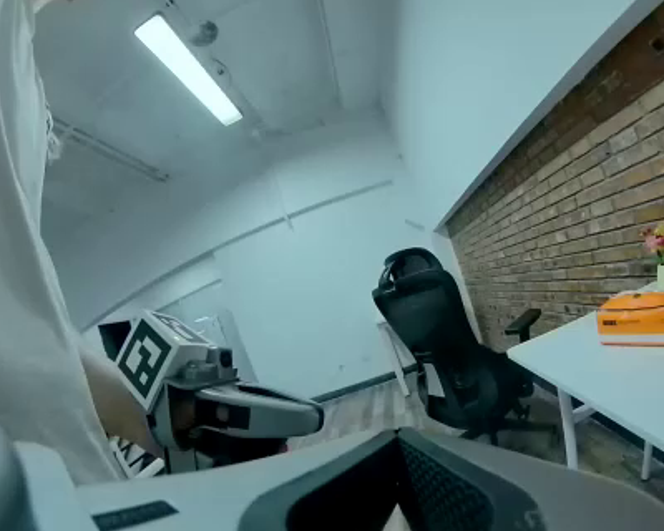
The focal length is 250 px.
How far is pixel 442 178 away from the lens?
1.790 meters

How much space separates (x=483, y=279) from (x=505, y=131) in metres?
1.319

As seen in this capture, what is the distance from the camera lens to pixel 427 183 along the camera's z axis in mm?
2180

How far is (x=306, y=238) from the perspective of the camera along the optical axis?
9.629ft

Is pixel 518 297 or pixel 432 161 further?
pixel 432 161

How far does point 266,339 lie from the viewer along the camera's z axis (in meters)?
2.962

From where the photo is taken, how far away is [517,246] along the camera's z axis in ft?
4.006

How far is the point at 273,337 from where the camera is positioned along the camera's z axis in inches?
115.85

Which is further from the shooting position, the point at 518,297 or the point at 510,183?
the point at 518,297

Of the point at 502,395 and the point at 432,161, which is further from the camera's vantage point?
the point at 432,161

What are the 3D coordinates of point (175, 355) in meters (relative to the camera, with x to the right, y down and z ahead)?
(-0.136, 0.069, 0.198)

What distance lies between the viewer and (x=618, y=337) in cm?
24.6

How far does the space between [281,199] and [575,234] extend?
2.840m

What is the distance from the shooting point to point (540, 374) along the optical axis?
32.1 cm

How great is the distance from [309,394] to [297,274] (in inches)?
55.36

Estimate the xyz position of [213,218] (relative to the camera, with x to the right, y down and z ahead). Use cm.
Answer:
(-149.3, -61.3, 323.3)

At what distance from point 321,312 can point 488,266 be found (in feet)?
5.982
